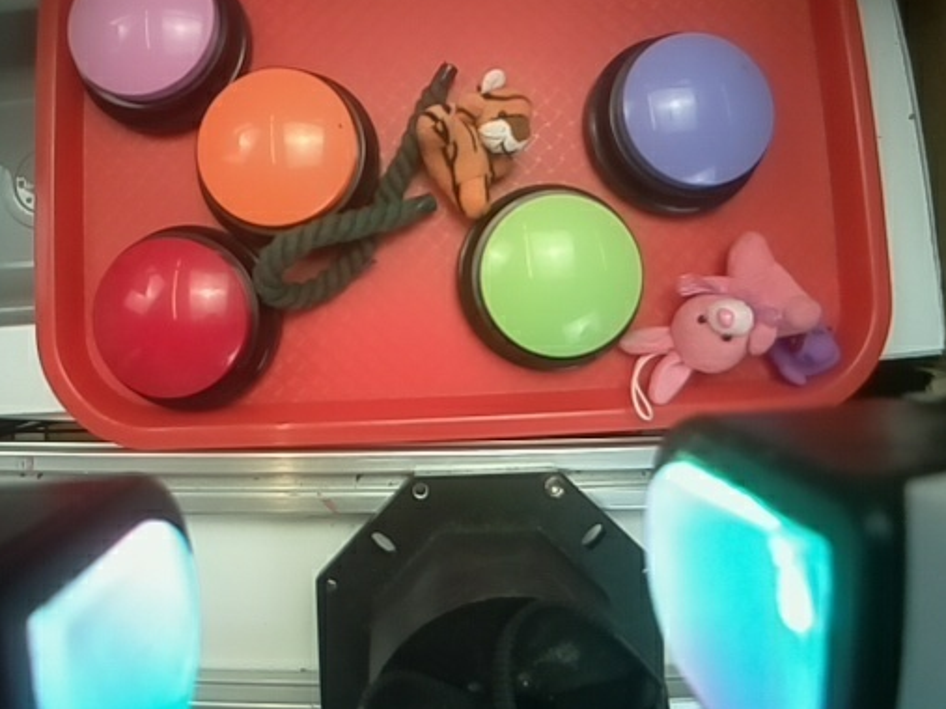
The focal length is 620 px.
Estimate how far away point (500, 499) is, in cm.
26.7
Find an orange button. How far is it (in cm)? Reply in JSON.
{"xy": [280, 140], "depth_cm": 26.8}
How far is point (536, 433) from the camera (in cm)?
28.5
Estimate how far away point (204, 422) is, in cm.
28.6
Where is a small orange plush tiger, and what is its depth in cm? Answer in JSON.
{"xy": [471, 137], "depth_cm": 27.4}
